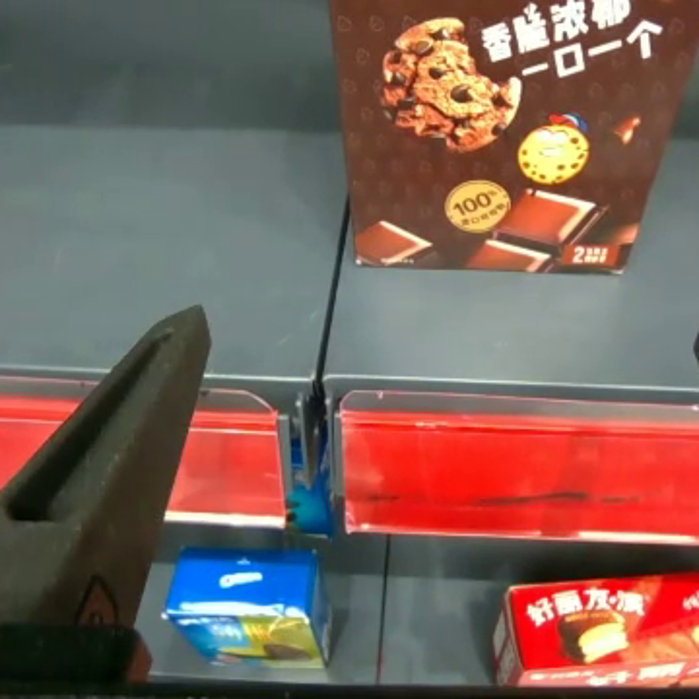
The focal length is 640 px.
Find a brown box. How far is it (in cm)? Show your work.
Location: (513, 96)
Opposite edges: (344, 135), (666, 135)
Span in the image = 666 − 344 = 322 px
Actual span ≈ 9.2 cm
Distance = focal length × actual span / span in the image = 640 × 9.2 / 322 = 18.3 cm
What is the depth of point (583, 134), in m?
0.181
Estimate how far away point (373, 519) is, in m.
0.202
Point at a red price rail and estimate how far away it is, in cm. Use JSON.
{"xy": [465, 465], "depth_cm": 19.2}
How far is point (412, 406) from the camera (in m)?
0.185
